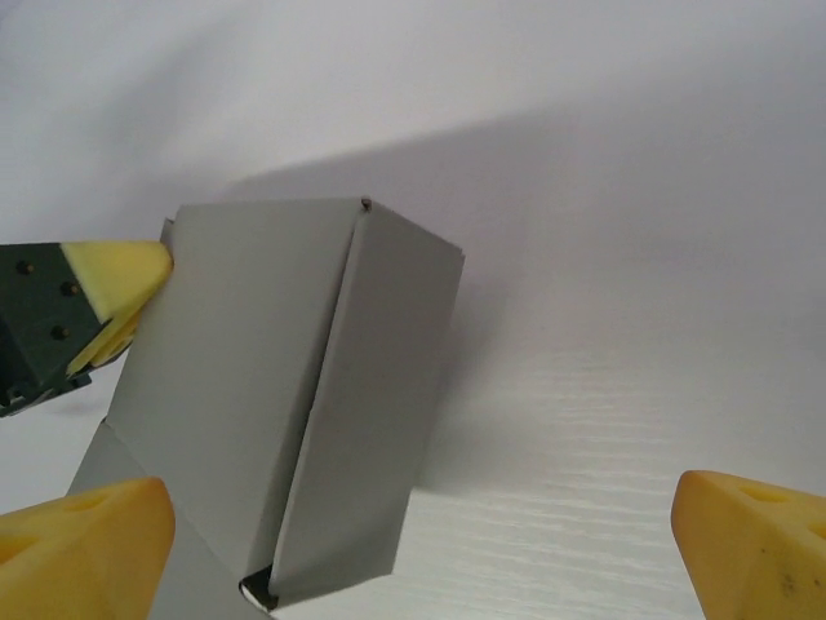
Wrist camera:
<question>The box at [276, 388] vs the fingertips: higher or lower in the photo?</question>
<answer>The box at [276, 388] is higher in the photo.</answer>
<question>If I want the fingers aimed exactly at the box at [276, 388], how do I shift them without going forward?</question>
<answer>3.4 cm to the left and 0.4 cm up to line up with the box.</answer>
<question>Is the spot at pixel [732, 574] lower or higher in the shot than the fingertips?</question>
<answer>The spot at pixel [732, 574] is lower in the shot.</answer>
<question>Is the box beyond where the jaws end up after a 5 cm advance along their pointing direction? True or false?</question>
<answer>False</answer>
